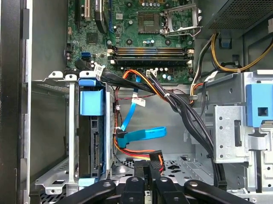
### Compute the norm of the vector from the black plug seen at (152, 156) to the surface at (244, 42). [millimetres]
317

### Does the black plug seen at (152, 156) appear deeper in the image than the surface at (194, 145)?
Nope

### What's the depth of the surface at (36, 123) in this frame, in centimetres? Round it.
22

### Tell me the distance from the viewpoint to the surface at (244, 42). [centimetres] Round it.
34

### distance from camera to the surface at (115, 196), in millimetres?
101

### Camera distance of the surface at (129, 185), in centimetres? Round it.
10

